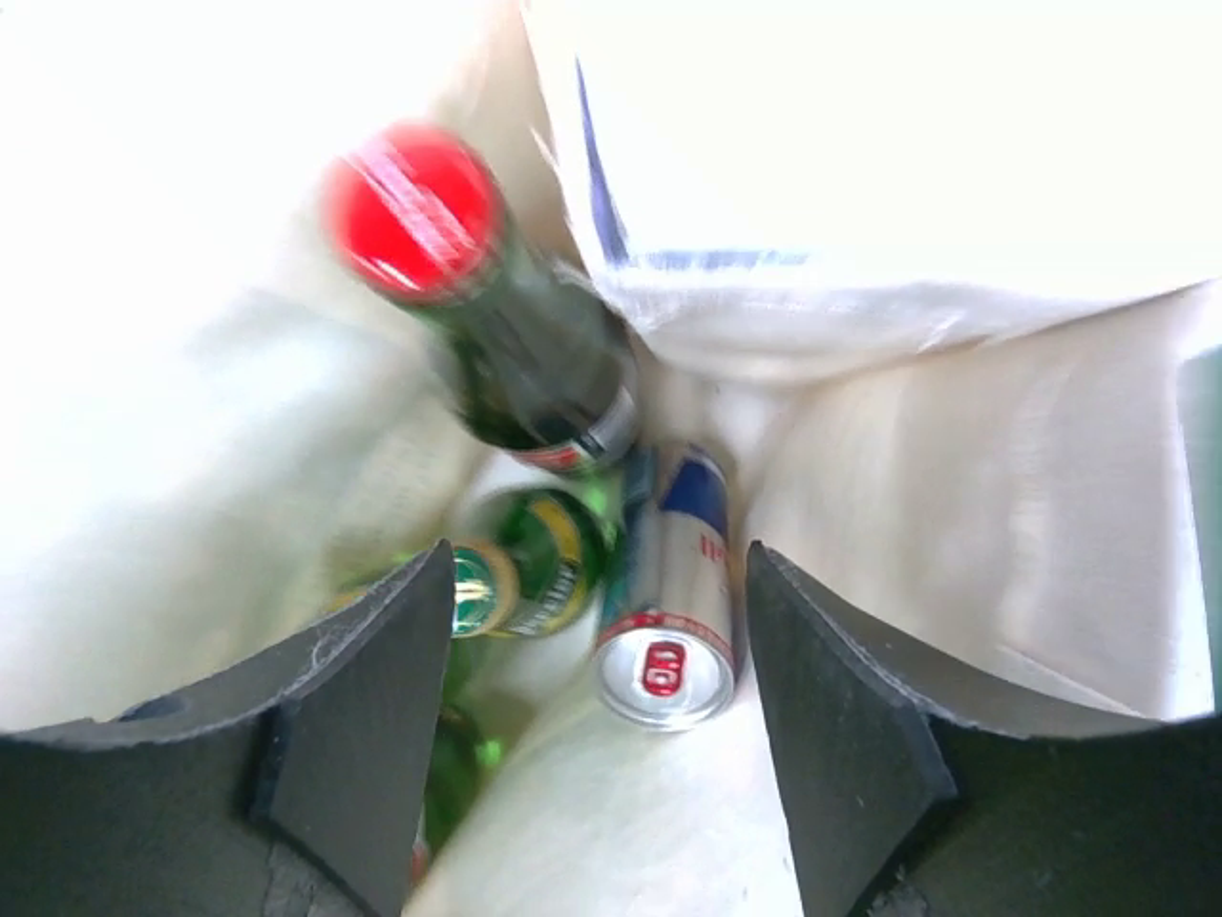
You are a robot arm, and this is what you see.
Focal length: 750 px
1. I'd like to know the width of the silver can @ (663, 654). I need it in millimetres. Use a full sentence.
The real width of the silver can @ (663, 654) is roughly 47 mm.
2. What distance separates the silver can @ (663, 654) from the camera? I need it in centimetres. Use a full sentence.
The camera sees the silver can @ (663, 654) at a depth of 26.2 cm.
